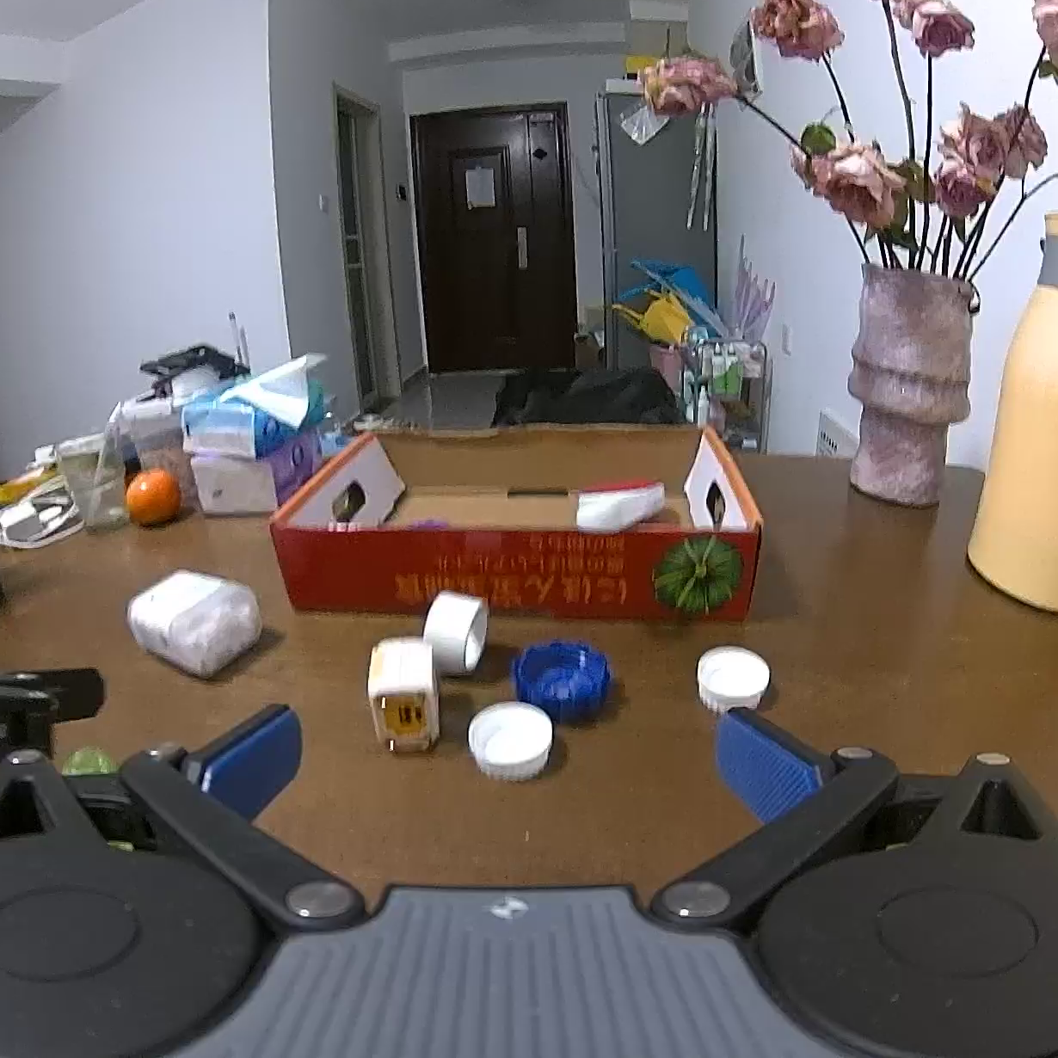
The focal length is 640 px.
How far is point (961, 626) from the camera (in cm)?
38.3
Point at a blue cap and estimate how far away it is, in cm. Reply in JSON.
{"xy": [560, 681], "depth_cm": 35.0}
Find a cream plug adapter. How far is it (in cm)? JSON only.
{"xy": [404, 698], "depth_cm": 31.3}
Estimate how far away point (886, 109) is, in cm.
85.7
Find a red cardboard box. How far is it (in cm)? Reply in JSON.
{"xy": [518, 581], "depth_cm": 41.5}
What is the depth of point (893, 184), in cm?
35.1
